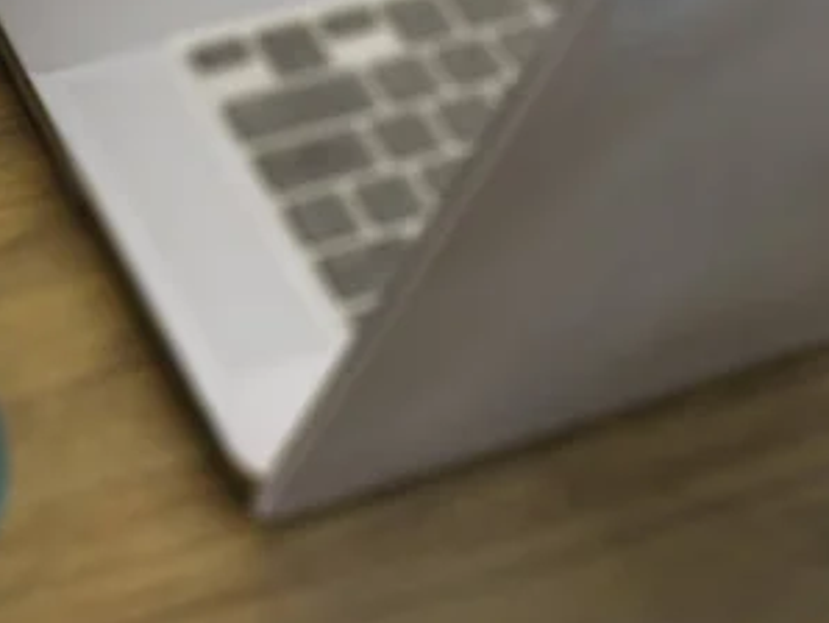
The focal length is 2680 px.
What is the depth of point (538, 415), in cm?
60.0
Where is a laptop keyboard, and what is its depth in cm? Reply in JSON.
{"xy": [379, 107], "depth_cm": 66.6}
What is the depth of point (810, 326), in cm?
61.9
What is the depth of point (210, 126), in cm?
65.6
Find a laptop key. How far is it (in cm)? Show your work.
Pixel: (296, 107)
Edges: (229, 120), (365, 93)
Size in the image = sqrt((365 - 229)**2 + (120 - 93)**2) = 139 px
Physical size ~ 3.4 cm
Depth = focal length * physical size / size in the image = 2680 * 3.4 / 139 = 65.6 cm
